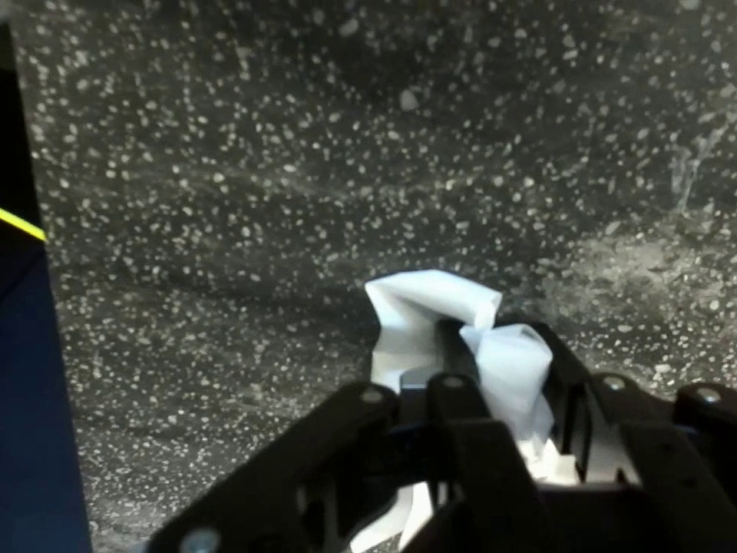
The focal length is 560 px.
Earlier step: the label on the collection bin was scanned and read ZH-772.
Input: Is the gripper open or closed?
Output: It looks partly closed, with the white paper between its fingers.
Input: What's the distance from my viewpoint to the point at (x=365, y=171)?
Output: In camera coordinates, the point at (x=365, y=171) has a depth of 142 mm.
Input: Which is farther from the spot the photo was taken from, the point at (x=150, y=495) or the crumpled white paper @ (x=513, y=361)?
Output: Of the two, the point at (x=150, y=495) and the crumpled white paper @ (x=513, y=361), the farther is the point at (x=150, y=495).
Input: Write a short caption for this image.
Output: A black gripper with crumpled white paper above a speckled dark surface.
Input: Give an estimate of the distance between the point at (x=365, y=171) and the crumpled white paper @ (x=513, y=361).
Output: The real-world distance between the point at (x=365, y=171) and the crumpled white paper @ (x=513, y=361) is approximately 62 mm.
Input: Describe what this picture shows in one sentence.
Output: A black gripper is at a crumpled piece of white paper over a dark, speckled surface, with something dark blue and black along the left edge.
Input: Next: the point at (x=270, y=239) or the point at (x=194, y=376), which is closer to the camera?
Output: Weighing the point at (x=270, y=239) against the point at (x=194, y=376) for camera distance, the nearer is the point at (x=270, y=239).
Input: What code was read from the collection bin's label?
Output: ZH-772
